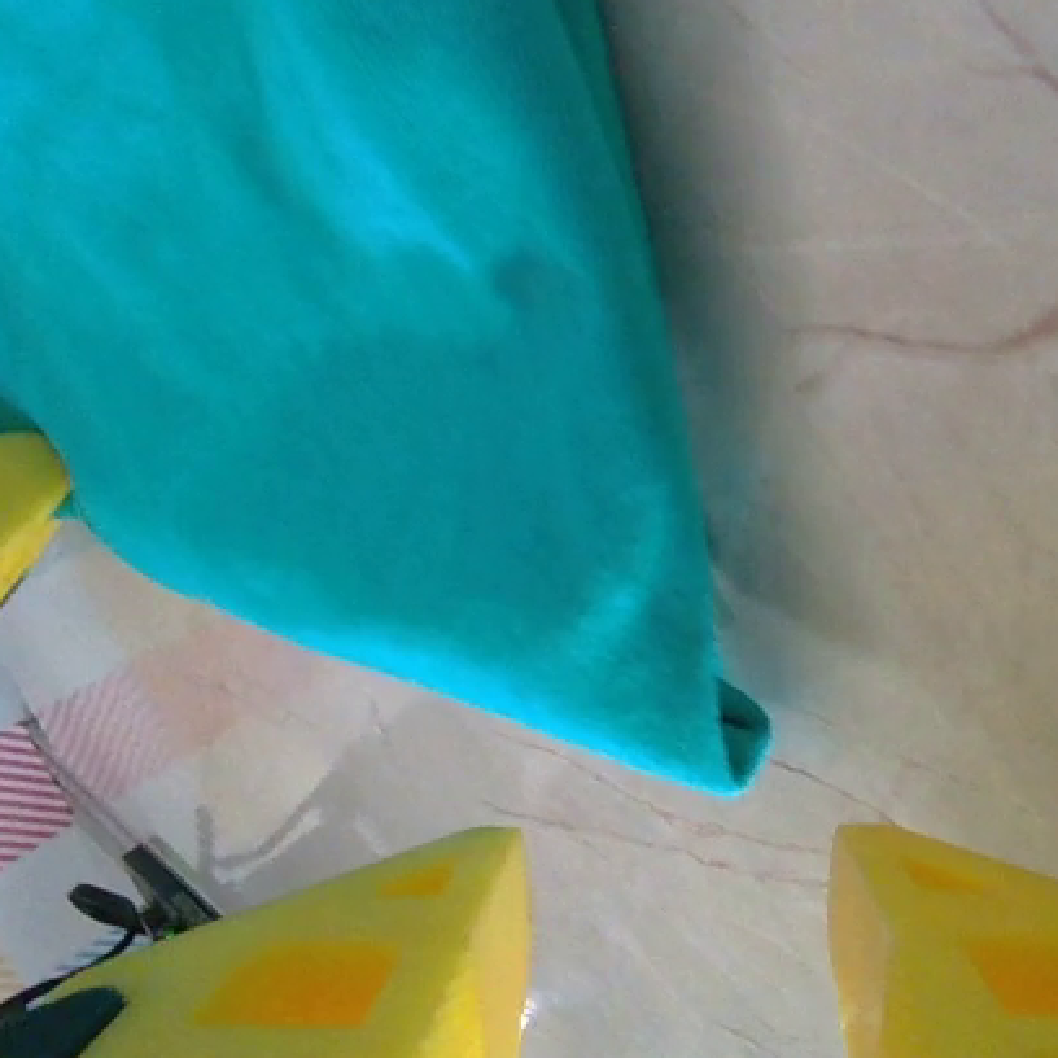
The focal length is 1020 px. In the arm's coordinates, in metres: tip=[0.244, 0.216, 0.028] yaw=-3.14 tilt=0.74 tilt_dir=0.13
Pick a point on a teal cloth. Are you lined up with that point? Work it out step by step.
Teal cloth: pixel (374, 462)
Where the gripper would land, going straight down: (799, 760)
Error right in the image ≈ -0.060 m
Error up in the image ≈ 0.016 m
Image right, in the arm's axes = (cos(yaw), sin(yaw)) = (cos(-3.14), sin(-3.14)) = (-1.000, -0.002)
Image up, in the arm's axes = (-sin(yaw), cos(yaw)) = (0.002, -1.000)
Move = error right × image right + error up × image up = -0.060 × (-1.000, -0.002) + 0.016 × (0.002, -1.000) = (0.060, -0.016) m
New position = tip + move = (0.244, 0.216) + (0.060, -0.016) = (0.304, 0.200) m
Length of the move = √(0.060² + (-0.016)²) = 0.062 m
Lined up (within 0.02 m)? 0.062 ≥ 0.02, so no
